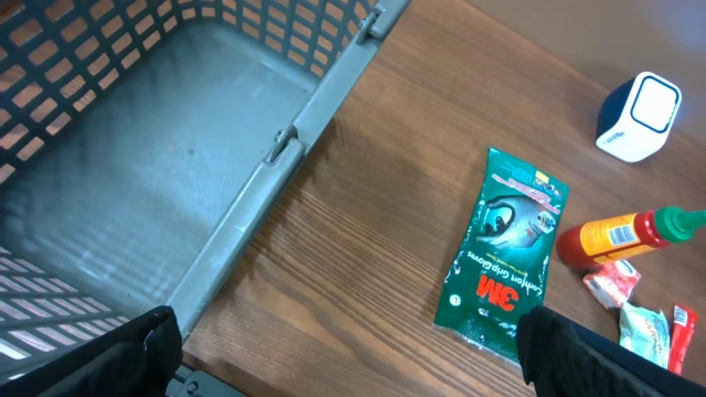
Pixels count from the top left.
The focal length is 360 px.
| grip width for the red packet seen at (x=611, y=281) | 7.1cm |
| estimated width of the green pouch | 12.7cm |
